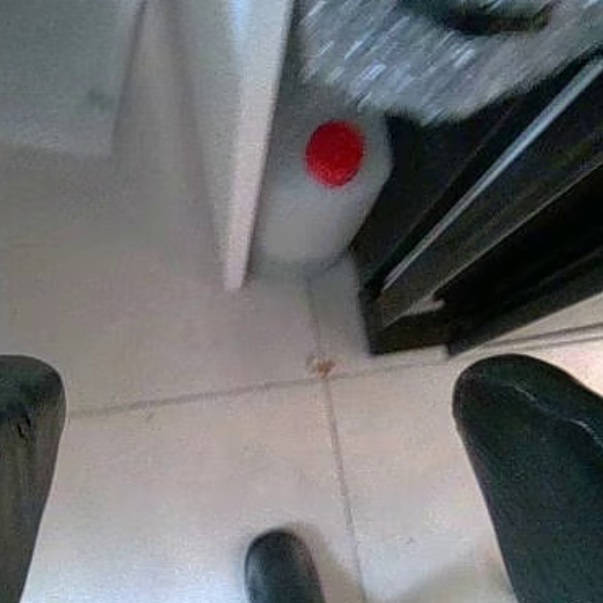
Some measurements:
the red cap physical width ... 4 centimeters
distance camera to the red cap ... 47 centimeters
